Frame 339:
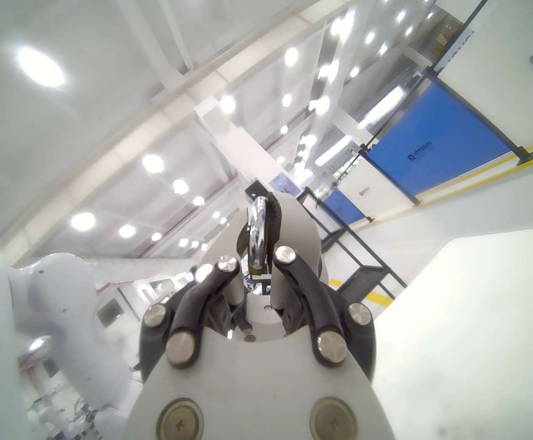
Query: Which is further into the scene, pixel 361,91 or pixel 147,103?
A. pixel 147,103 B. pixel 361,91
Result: B
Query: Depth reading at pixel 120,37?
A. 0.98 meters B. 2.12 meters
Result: B
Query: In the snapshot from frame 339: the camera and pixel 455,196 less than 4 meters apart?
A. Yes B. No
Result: A
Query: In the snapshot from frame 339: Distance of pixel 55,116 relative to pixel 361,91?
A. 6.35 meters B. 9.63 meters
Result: A
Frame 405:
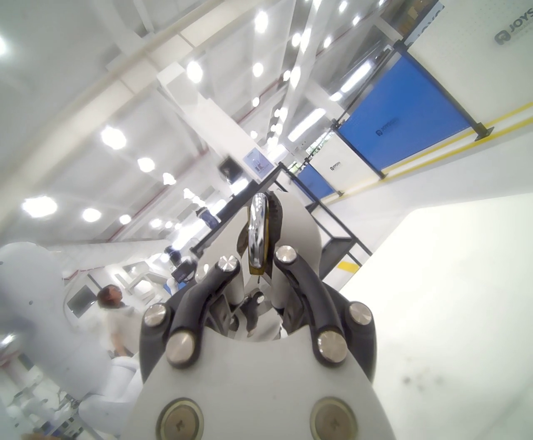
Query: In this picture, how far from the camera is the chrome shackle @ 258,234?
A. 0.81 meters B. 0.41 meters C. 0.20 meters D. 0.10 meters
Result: D
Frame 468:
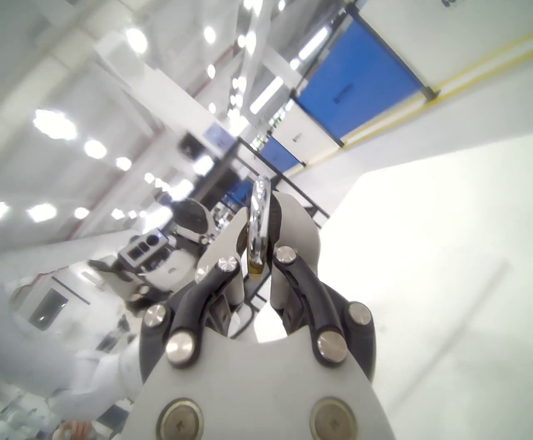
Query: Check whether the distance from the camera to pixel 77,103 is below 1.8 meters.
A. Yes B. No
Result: B
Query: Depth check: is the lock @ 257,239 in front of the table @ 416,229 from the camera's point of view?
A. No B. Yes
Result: B
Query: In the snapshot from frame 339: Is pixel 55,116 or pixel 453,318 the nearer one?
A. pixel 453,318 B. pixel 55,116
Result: A
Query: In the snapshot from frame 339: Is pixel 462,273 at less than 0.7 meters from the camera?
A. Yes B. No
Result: A
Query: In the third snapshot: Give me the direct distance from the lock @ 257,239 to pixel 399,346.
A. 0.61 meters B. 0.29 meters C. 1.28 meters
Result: B
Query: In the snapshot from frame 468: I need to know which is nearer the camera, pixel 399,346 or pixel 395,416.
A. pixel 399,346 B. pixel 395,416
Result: B
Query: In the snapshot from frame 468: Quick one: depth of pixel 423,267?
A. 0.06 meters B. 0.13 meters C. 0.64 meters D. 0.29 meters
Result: D
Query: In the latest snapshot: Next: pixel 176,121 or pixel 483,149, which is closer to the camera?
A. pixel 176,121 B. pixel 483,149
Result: B
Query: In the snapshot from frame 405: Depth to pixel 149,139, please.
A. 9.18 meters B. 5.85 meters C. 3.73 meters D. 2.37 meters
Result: C
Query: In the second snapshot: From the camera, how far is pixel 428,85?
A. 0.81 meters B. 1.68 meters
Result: B
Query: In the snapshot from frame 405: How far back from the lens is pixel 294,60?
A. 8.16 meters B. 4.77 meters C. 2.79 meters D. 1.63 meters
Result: B
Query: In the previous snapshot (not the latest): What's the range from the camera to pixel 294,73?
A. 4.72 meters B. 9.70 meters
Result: A
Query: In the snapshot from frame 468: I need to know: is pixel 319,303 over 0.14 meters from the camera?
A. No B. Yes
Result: A
